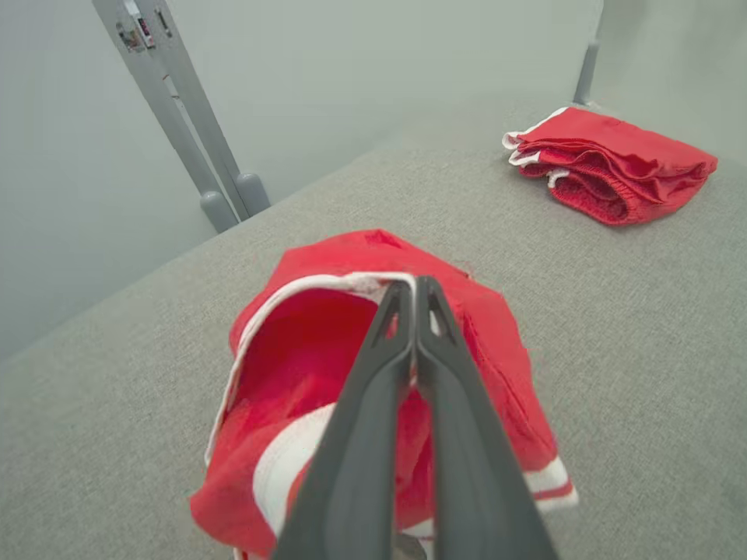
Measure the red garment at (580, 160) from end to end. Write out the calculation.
Physical span ≈ 18.7 cm
Endpoints: (507, 134), (688, 199)
Span in pixels = √((688 − 507)² + (199 − 134)²) = 192 px
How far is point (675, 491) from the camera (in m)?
0.214
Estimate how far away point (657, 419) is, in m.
0.239
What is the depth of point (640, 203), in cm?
33.0
